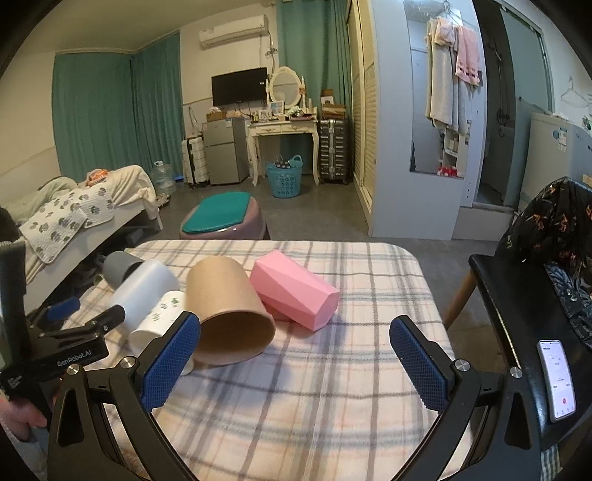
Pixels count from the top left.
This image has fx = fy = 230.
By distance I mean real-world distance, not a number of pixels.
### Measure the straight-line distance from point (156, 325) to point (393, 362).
24.2 centimeters

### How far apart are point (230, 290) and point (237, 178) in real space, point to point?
260.9 centimeters

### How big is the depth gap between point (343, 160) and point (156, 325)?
203.5 centimeters

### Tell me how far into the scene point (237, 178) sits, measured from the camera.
256.7 centimeters

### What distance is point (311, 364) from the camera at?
21.4 centimeters

